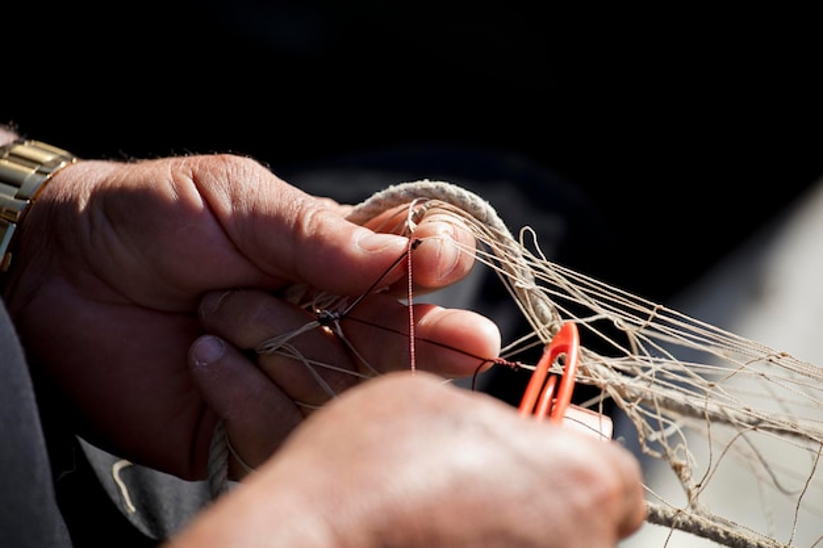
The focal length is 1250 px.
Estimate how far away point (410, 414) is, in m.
0.38
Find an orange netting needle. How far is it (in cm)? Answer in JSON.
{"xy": [547, 388], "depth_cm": 44.0}
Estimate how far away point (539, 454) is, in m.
0.38
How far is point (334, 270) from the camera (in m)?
0.56
